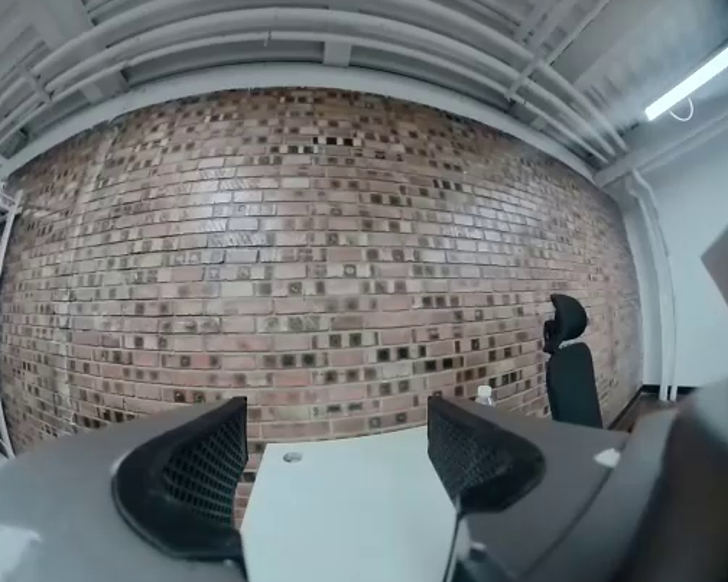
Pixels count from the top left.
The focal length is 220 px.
I need to know: is the surface at (364,135) nearer the camera than the surface at (321,373) is?
(A) No
(B) Yes
Answer: A
The surface at (418,244) or the surface at (406,425), which one's closer?
(A) the surface at (418,244)
(B) the surface at (406,425)
Answer: B
So how far away from us is the surface at (380,269) in this picture?
(A) 78.2 centimeters
(B) 45.0 centimeters
(C) 25.8 centimeters
Answer: A
Determine whether the surface at (373,109) is positioned farther from the camera than the surface at (338,459).
(A) No
(B) Yes
Answer: B
